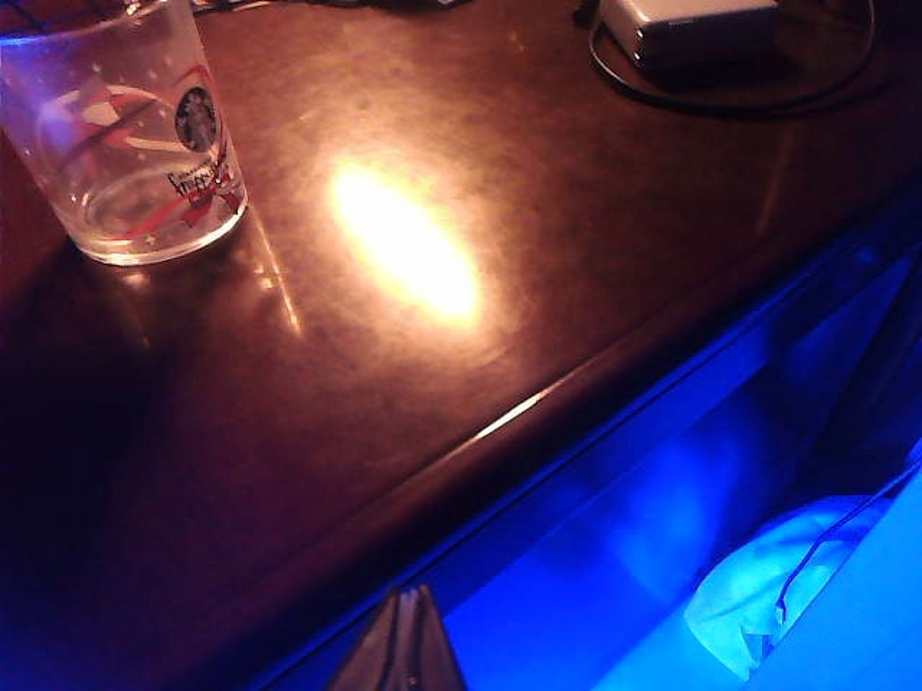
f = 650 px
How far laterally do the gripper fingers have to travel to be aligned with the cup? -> Probably 12.0 cm left.
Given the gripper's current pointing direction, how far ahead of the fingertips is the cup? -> 17.3 cm along the approach axis.
